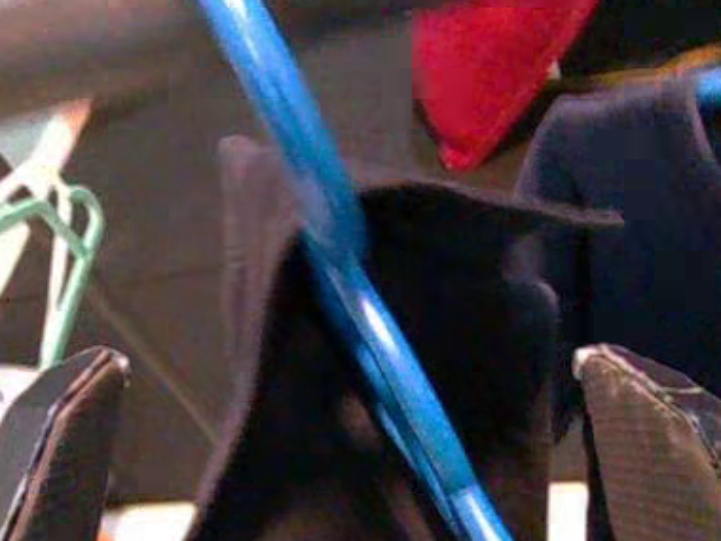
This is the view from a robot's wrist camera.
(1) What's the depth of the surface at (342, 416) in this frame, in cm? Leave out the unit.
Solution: 12.6
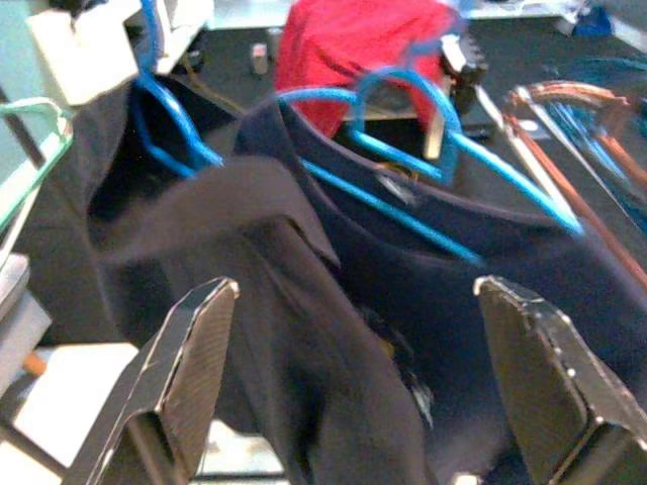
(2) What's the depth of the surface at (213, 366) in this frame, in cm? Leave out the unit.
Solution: 9.1
